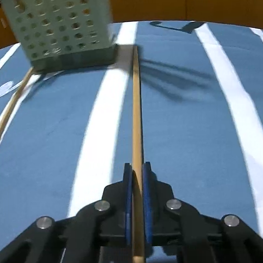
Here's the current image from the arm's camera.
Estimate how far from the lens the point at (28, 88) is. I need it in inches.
8.8 in

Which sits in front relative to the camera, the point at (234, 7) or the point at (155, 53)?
the point at (155, 53)

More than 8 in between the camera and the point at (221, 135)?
no

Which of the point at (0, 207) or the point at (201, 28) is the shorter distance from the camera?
the point at (0, 207)

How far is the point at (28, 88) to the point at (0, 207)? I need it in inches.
6.3 in

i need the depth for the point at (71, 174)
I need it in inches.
5.5 in

